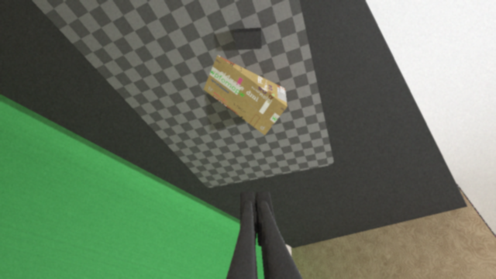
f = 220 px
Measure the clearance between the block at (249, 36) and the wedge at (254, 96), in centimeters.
Approximately 3.2 centimetres.
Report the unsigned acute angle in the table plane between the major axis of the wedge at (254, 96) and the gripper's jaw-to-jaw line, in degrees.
Approximately 24°.
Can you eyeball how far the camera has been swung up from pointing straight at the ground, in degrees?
Approximately 45°.
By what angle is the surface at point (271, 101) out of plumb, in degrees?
Approximately 67°.
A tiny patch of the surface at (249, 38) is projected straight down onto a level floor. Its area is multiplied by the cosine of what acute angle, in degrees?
Approximately 0°.
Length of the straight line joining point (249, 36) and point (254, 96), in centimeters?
Approximately 10.5 centimetres.
